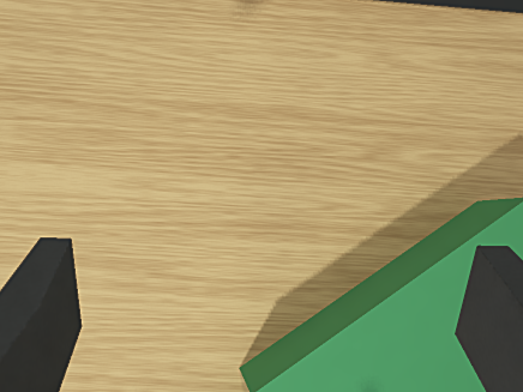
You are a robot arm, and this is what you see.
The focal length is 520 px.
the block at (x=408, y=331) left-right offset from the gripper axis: 0.060 metres right
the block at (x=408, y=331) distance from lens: 0.198 metres
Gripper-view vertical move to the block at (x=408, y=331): Down
